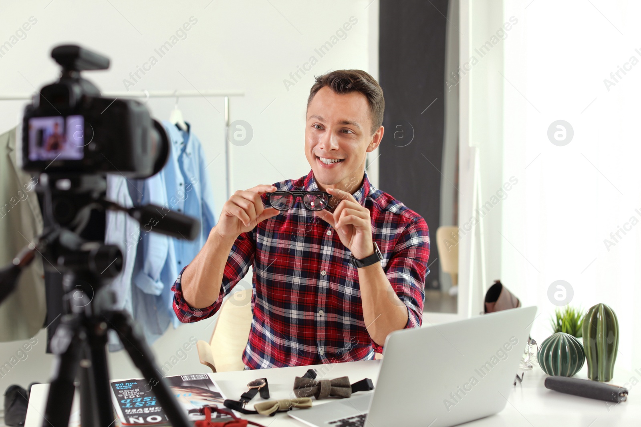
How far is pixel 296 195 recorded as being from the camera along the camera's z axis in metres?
1.27

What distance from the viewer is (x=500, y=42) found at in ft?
8.33

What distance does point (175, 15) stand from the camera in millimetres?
2717

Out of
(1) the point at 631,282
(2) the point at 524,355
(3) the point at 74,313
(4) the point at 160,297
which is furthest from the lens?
(4) the point at 160,297

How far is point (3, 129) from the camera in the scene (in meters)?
2.54

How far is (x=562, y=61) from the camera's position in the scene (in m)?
2.03

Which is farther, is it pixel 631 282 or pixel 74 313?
pixel 631 282

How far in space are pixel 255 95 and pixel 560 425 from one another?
7.50ft

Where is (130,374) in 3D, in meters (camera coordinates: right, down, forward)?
(-1.01, 0.86, 2.67)

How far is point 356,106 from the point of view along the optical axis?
1534mm

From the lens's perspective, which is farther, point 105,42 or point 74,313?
point 105,42

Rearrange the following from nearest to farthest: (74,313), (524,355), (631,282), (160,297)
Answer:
(74,313)
(524,355)
(631,282)
(160,297)

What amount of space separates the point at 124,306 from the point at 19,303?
1.43 ft

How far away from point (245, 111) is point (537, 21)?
152 centimetres

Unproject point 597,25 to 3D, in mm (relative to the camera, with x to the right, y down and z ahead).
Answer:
(1004, -683, 1815)

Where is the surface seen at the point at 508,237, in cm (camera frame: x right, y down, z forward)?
(94, 12, 251)

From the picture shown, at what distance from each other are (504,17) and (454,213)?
101 cm

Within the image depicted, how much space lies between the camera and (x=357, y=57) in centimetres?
288

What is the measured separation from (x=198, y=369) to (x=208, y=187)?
3.50 ft

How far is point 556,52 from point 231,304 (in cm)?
165

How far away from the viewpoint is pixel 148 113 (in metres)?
0.56

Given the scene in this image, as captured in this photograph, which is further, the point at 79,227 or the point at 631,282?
the point at 631,282

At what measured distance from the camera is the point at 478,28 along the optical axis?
8.52ft
